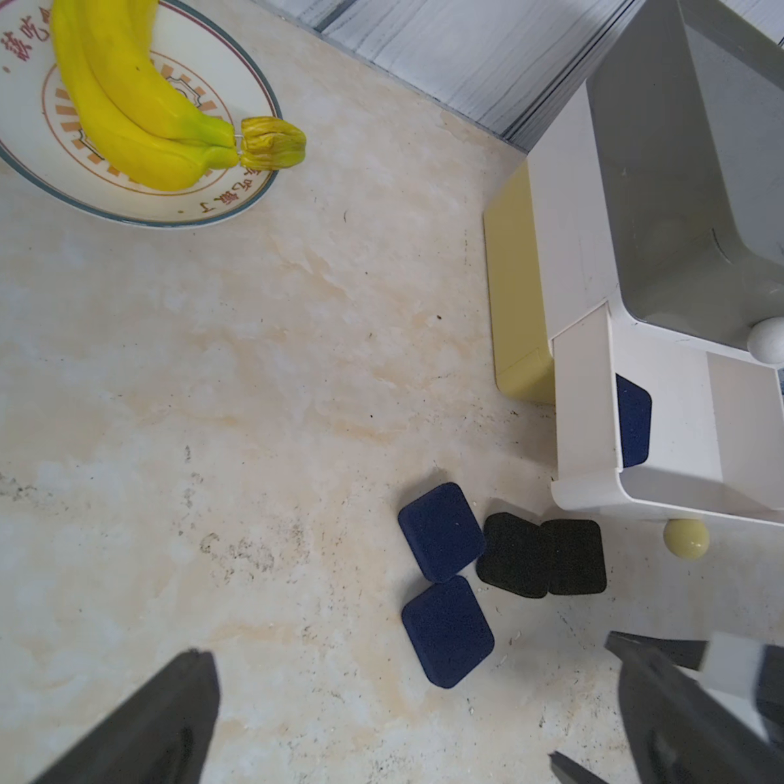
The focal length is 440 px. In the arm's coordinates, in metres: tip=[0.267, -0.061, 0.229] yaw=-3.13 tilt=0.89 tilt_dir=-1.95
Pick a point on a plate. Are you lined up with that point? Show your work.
Plate: at (8, 83)
Spot straight below the gripper: (260, 605)
Gap right in the picture ≈ -0.192 m
Gap up in the picture ≈ 0.304 m
Picture right, in the arm's axes = (cos(yaw), sin(yaw)) = (cos(-3.13), sin(-3.13)) = (-1.000, -0.012)
Picture up, in the arm's axes = (-sin(yaw), cos(yaw)) = (0.012, -1.000)
Move = gap right × picture right + gap up × picture up = -0.192 × (-1.000, -0.012) + 0.304 × (0.012, -1.000) = (0.196, -0.302) m
Target = tip + move = (0.267, -0.061) + (0.196, -0.302) = (0.463, -0.363) m
Distance to move = √(0.196² + (-0.302)²) = 0.360 m
Lined up (within 0.02 m)? 0.360 ≥ 0.02, so no
